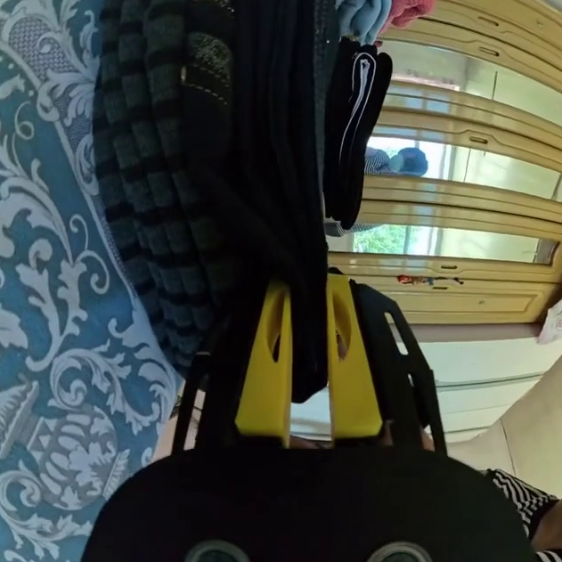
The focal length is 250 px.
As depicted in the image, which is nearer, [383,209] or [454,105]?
[454,105]

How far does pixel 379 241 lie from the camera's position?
1.296 metres

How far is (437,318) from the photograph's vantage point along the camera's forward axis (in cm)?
148.0

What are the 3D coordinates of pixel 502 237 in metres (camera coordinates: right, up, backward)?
(1.264, 0.264, -1.062)

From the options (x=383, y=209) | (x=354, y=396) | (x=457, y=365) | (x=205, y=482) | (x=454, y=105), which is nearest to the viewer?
(x=205, y=482)

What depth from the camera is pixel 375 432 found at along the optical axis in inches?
2.28

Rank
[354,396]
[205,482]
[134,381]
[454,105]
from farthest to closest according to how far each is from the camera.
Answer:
[454,105] > [134,381] > [354,396] > [205,482]

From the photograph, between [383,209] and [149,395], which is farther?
[383,209]

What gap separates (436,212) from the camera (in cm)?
109.0

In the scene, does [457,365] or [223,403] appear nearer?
[223,403]

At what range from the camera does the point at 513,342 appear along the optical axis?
1.325 metres

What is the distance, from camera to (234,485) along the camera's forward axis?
0.045m

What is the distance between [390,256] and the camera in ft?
4.337

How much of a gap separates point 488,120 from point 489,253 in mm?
764

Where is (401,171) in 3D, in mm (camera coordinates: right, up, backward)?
(558, 527, -1032)

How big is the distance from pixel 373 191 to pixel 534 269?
123.8 centimetres

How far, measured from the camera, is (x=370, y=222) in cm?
122.0

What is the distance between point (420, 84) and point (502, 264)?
113.7cm

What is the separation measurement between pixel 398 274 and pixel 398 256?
0.126 meters

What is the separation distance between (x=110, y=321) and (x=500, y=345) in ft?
7.159

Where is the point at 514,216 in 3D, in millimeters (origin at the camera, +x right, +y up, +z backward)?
(1270, 370, -963)

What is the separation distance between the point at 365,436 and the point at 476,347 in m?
2.018

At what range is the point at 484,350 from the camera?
143.2 cm
